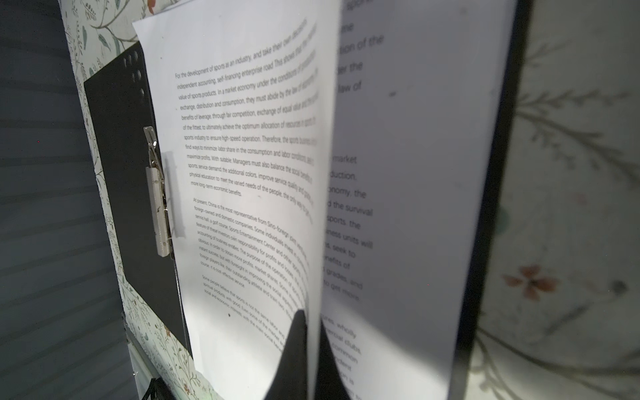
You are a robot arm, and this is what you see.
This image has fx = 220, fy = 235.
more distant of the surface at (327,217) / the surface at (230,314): The surface at (230,314).
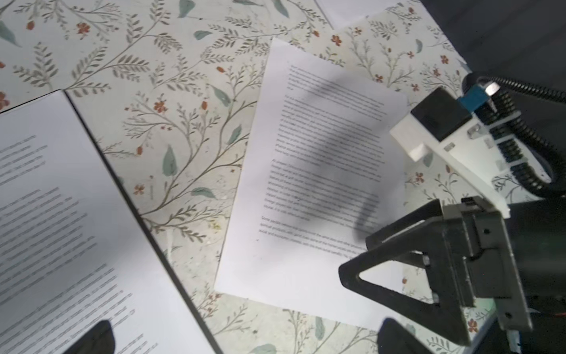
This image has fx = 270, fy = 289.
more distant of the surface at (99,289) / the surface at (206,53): The surface at (206,53).
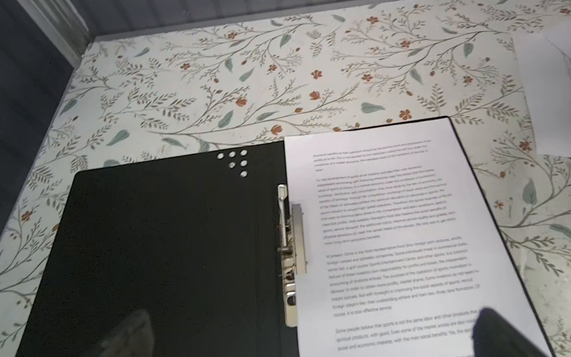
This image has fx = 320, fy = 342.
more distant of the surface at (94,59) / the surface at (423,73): The surface at (94,59).
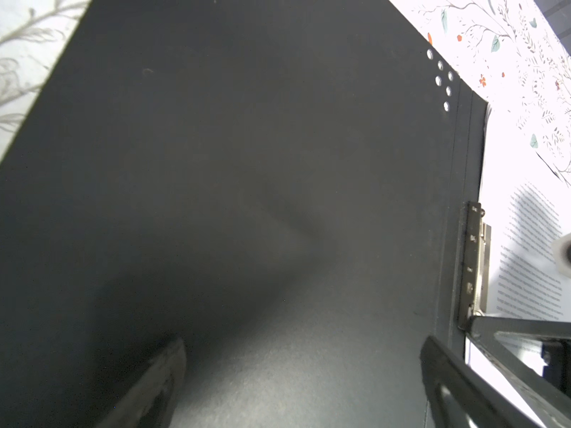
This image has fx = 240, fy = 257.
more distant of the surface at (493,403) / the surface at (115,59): The surface at (115,59).
